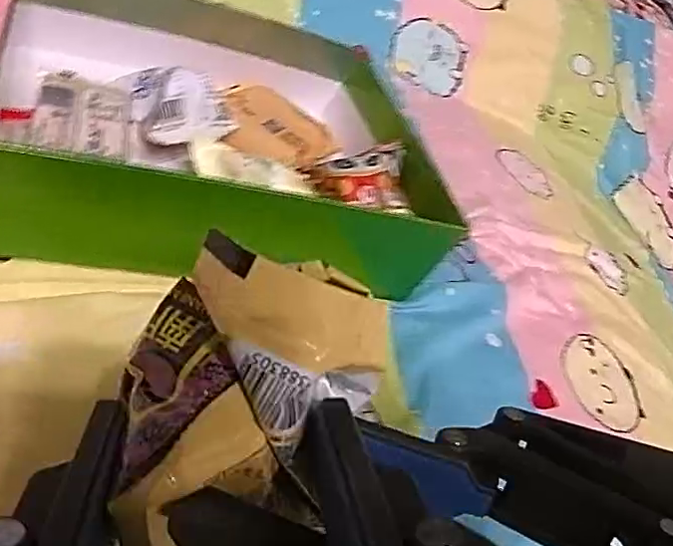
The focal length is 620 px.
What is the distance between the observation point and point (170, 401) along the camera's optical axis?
0.364 ft

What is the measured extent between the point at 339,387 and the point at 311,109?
1.327 ft

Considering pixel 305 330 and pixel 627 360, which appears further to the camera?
pixel 627 360

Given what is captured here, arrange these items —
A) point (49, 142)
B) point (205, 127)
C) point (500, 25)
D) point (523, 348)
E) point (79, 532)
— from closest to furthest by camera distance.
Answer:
1. point (79, 532)
2. point (49, 142)
3. point (205, 127)
4. point (523, 348)
5. point (500, 25)

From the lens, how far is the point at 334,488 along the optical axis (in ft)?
0.305

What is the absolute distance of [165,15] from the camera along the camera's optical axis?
0.387 meters

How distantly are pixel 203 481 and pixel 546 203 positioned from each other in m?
0.601

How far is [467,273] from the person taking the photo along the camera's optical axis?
0.457m

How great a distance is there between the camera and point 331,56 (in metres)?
0.462

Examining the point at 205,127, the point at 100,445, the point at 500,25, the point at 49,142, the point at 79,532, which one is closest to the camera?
the point at 79,532

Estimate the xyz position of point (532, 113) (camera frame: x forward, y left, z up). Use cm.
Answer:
(75.8, -26.4, 20.6)

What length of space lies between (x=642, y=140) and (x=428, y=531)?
90.4 cm

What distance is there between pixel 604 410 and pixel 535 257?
0.514ft

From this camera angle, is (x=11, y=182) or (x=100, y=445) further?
(x=11, y=182)

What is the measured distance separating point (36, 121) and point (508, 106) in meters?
0.609

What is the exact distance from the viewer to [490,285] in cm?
45.6

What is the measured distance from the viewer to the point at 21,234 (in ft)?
0.831

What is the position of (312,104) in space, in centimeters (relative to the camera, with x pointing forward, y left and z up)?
(48.7, 1.7, 13.8)

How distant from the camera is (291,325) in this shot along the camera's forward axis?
0.375 ft

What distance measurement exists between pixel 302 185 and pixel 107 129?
123 millimetres

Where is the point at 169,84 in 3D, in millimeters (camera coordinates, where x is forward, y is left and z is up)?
(342, 97, 113)

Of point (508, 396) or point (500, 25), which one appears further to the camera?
point (500, 25)

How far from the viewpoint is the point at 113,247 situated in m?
0.280
